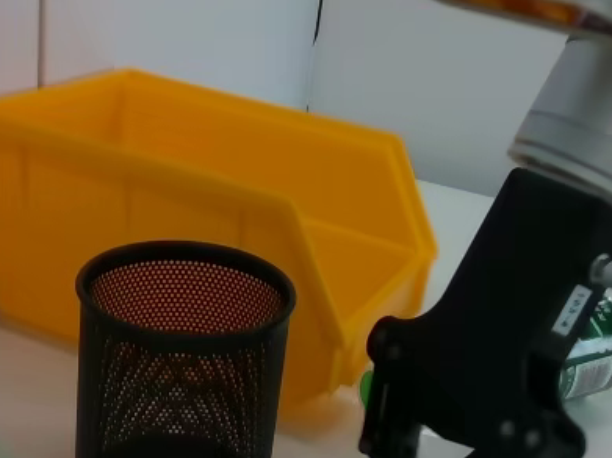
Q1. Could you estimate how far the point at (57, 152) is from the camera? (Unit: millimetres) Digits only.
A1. 459

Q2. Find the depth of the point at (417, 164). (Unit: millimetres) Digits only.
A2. 892

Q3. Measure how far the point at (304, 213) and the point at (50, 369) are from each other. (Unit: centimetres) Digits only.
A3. 16.9

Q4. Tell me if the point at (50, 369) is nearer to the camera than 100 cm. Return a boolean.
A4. true

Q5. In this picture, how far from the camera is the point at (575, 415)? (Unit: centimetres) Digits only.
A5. 51.0

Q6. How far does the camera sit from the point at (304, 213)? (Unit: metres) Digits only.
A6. 0.557

